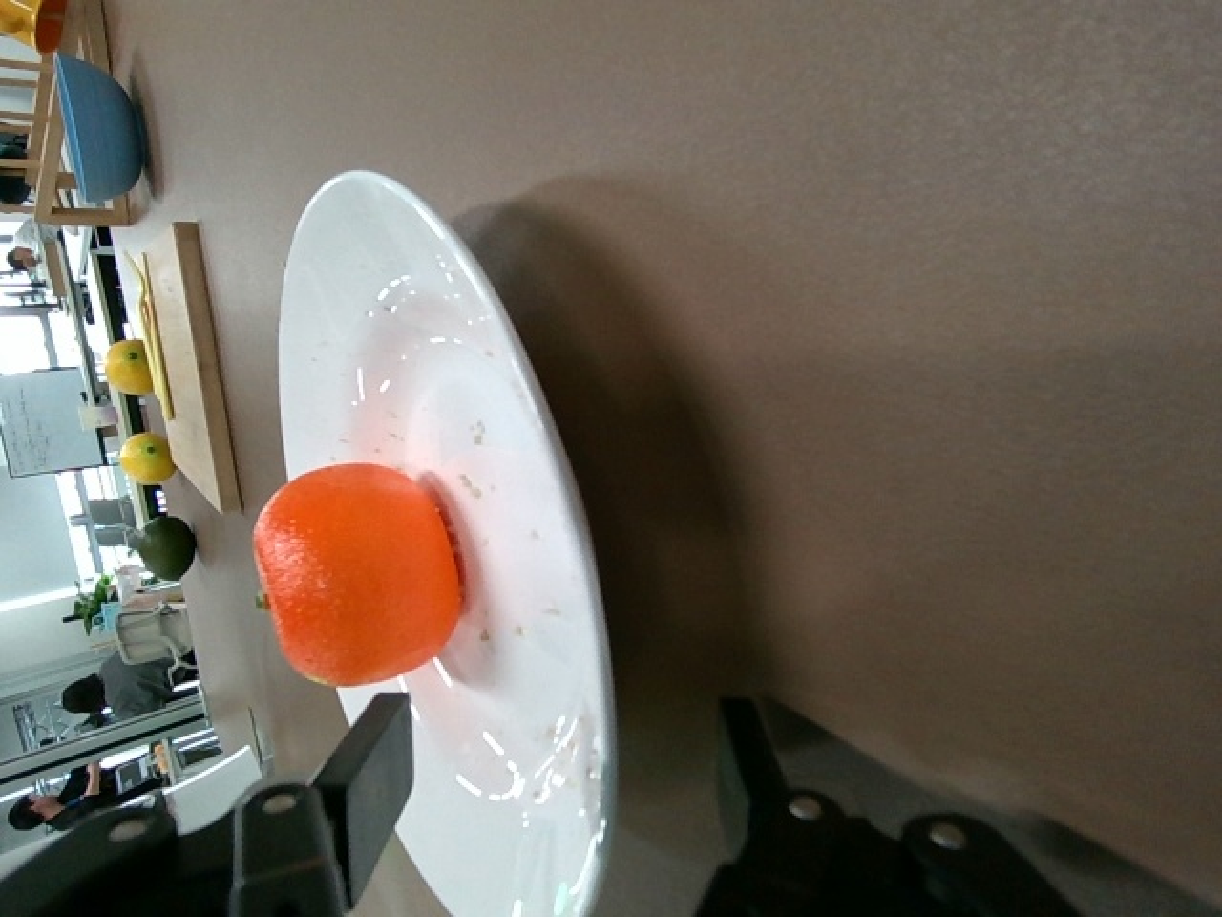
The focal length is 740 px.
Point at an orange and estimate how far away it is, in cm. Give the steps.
Pixel: (354, 554)
Endpoints: (328, 466), (389, 677)
Size in the image = √((389 - 328)² + (677 - 466)²) = 220 px
Actual size ≈ 7.2 cm
Depth = focal length × actual size / size in the image = 740 × 7.2 / 220 = 24.2 cm
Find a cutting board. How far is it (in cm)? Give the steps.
Pixel: (197, 430)
Endpoints: (165, 235), (206, 498)
Size in the image = √((206 - 165)² + (498 - 235)²) = 266 px
Actual size ≈ 23.5 cm
Depth = focal length × actual size / size in the image = 740 × 23.5 / 266 = 65.4 cm
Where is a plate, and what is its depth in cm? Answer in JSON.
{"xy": [405, 367], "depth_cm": 25.2}
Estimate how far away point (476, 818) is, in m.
0.242
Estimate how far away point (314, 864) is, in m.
0.093
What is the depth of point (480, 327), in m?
0.204
